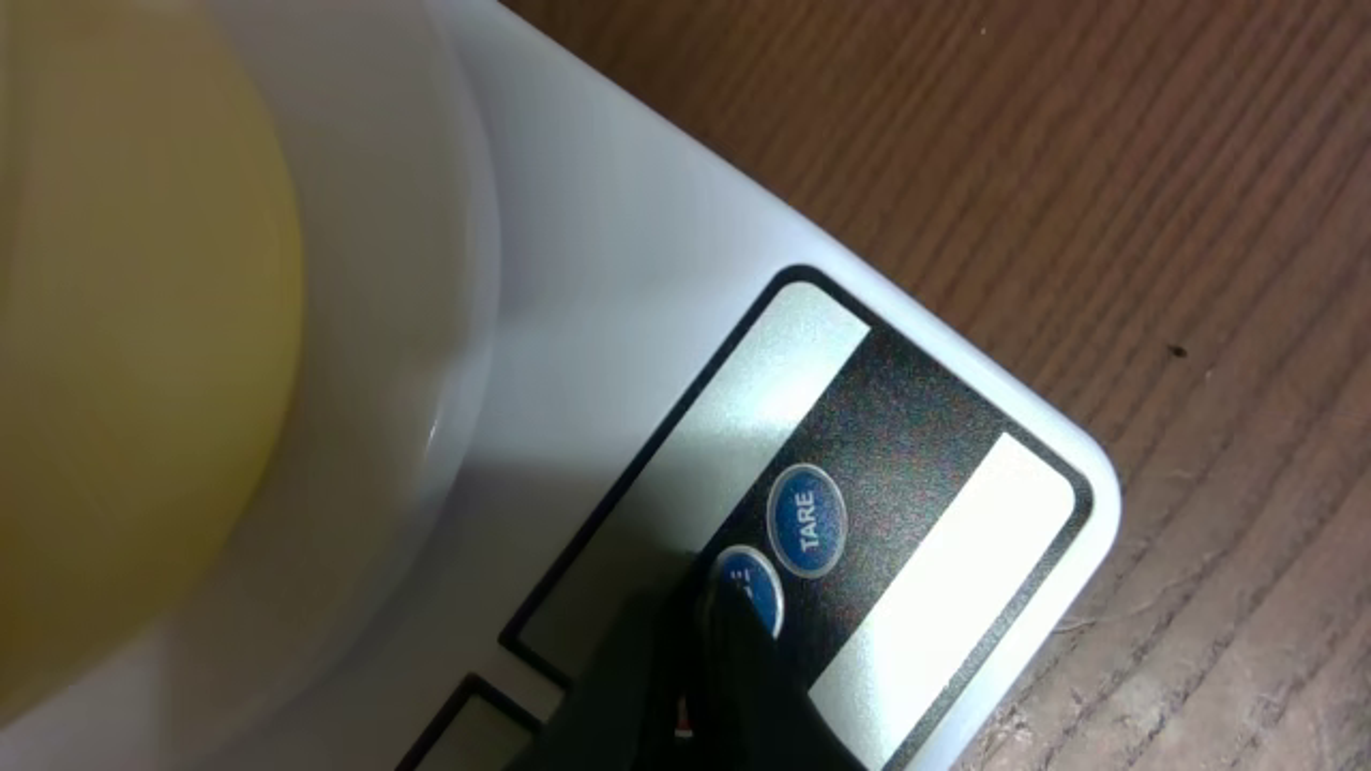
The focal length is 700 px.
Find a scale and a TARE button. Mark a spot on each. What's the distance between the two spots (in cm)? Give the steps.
Scale: pixel (740, 416), depth ≈ 9.7 cm
TARE button: pixel (806, 512), depth ≈ 9.6 cm
Difference in the image plane ≈ 1.6 cm
Depth difference = 9.7 - 9.6 = 0.1 cm
Total distance = sqrt(difference in the image plane^2 + depth difference^2) = sqrt(1.6^2 + 0.1^2) = 1.6 cm
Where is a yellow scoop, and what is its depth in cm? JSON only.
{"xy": [151, 228], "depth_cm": 8.3}
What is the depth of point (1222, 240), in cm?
11.5
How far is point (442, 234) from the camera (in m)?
0.089
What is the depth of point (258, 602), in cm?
8.7
